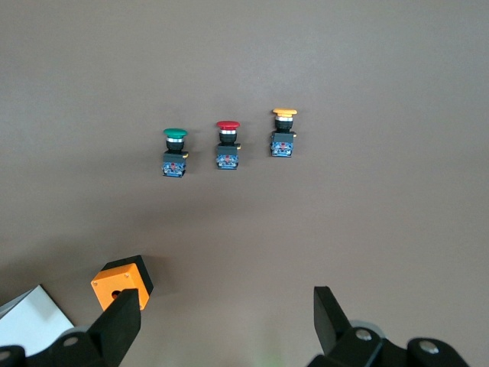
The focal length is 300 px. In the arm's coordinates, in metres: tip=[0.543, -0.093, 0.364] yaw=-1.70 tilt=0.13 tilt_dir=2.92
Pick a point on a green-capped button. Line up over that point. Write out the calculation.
Green-capped button: at (173, 133)
Where the gripper would land: (240, 167)
Error right in the picture ≈ -0.106 m
Error up in the picture ≈ 0.064 m
Picture right, in the arm's axes = (cos(yaw), sin(yaw)) = (cos(-1.70), sin(-1.70)) = (-0.129, -0.992)
Picture up, in the arm's axes = (-sin(yaw), cos(yaw)) = (0.992, -0.129)
Move = error right × picture right + error up × picture up = -0.106 × (-0.129, -0.992) + 0.064 × (0.992, -0.129) = (0.077, 0.097) m
Target = tip + move = (0.543, -0.093) + (0.077, 0.097) = (0.620, 0.004) m
Length of the move = √(0.077² + 0.097²) = 0.124 m
Lined up before moving (within 0.02 m)? 0.124 ≥ 0.02, so no
